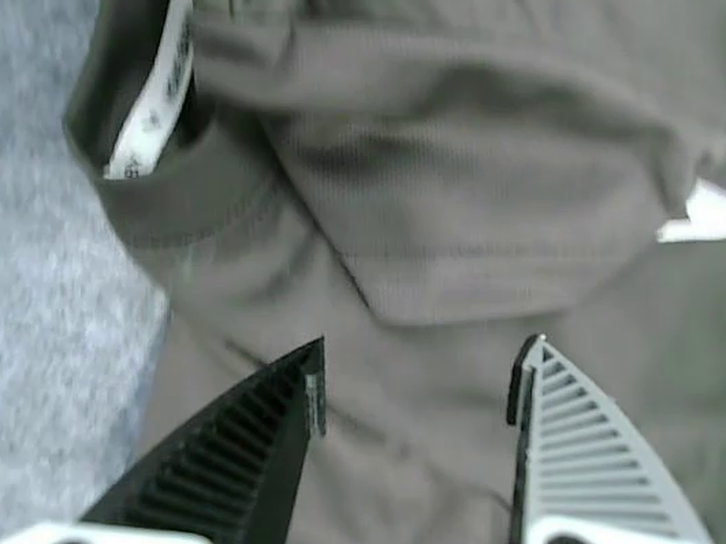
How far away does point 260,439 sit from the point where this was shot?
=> 0.101 m
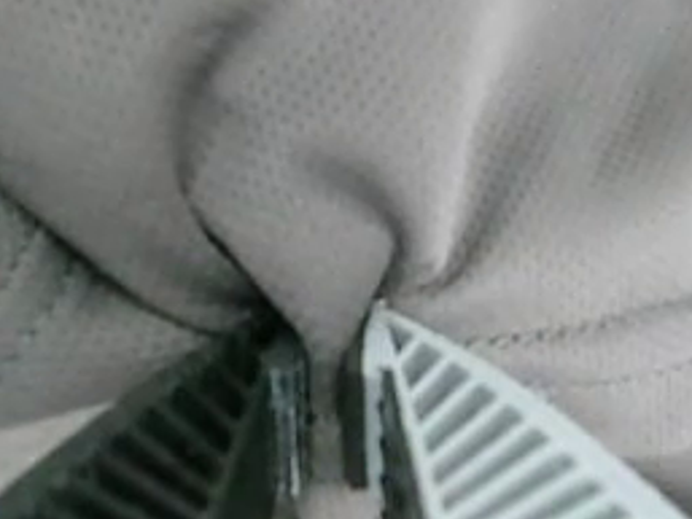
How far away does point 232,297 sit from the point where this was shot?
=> 0.136 m
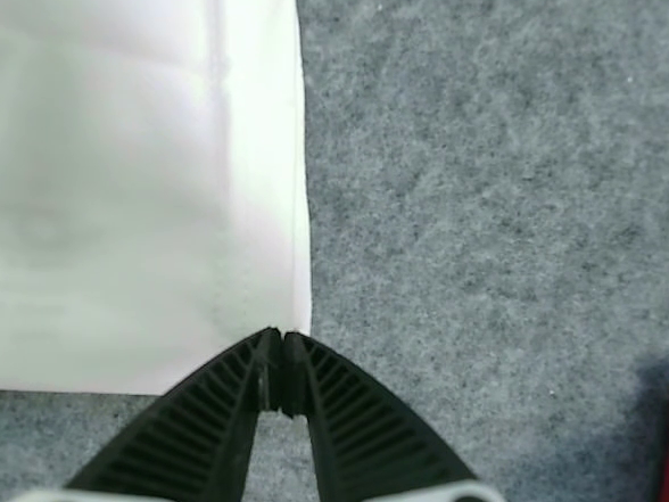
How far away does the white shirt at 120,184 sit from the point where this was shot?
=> 0.137 m
